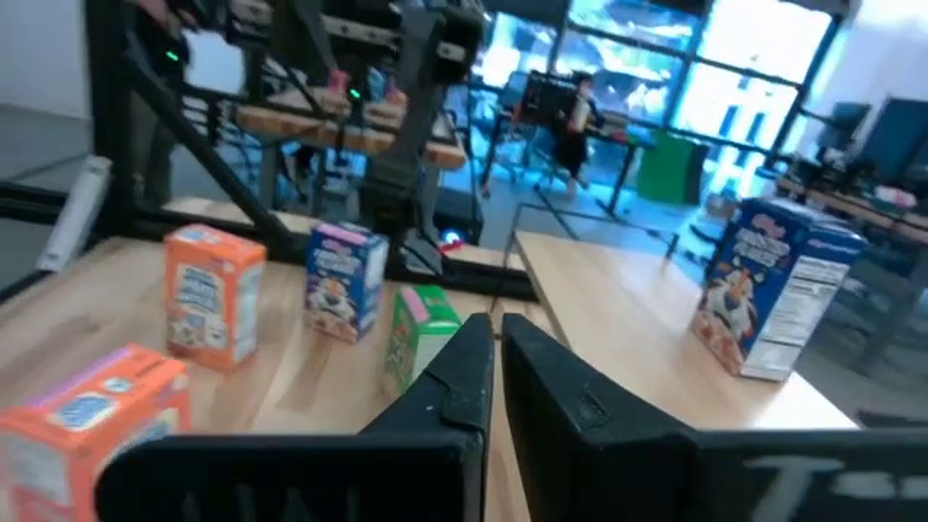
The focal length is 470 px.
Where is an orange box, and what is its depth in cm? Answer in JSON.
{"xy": [213, 270], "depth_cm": 41.0}
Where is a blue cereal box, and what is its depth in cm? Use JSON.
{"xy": [790, 247], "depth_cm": 31.5}
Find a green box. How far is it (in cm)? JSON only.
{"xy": [427, 321], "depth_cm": 37.3}
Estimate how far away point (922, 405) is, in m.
2.43
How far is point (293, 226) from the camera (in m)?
0.79
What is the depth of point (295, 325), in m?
0.54
